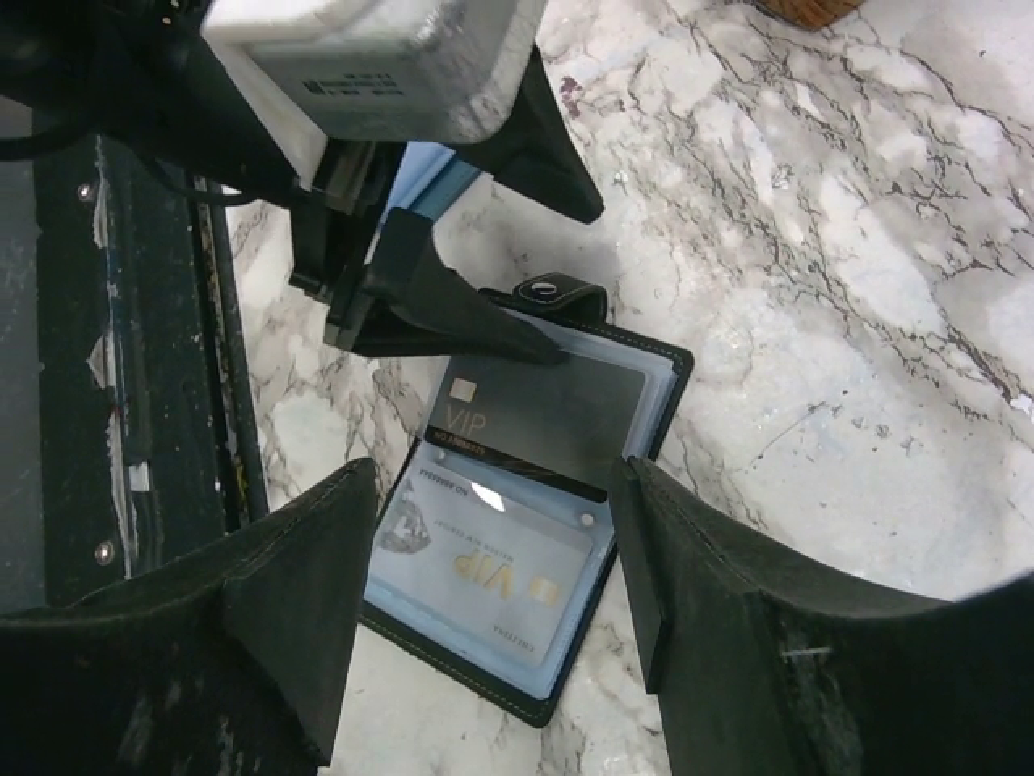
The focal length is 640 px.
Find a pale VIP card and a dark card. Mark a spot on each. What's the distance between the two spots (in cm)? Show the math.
Pale VIP card: at (464, 550), depth ≈ 26.3 cm
Dark card: at (546, 424), depth ≈ 25.8 cm
Gap across the image ≈ 6.2 cm
Depth gap = 26.3 - 25.8 = 0.5 cm
Straight-line distance = sqrt(gap across the image^2 + depth gap^2) = sqrt(6.2^2 + 0.5^2) = 6.2 cm
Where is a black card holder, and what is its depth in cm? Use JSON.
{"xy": [554, 298], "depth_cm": 24.1}
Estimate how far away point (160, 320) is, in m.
0.369
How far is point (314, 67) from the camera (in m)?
0.114
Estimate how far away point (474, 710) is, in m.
0.256
